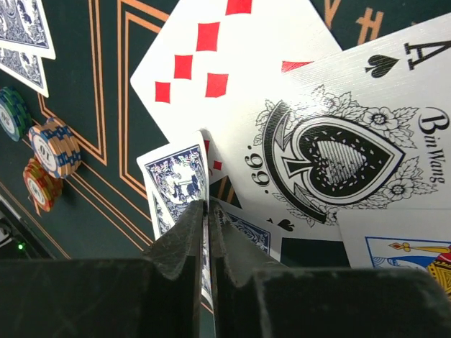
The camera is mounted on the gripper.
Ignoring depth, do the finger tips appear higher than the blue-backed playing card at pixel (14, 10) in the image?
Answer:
No
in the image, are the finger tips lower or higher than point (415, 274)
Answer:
Higher
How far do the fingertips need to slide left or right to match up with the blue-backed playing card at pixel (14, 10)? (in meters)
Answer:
Left by 0.120 meters
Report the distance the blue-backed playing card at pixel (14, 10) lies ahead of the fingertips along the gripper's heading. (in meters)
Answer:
0.123 meters
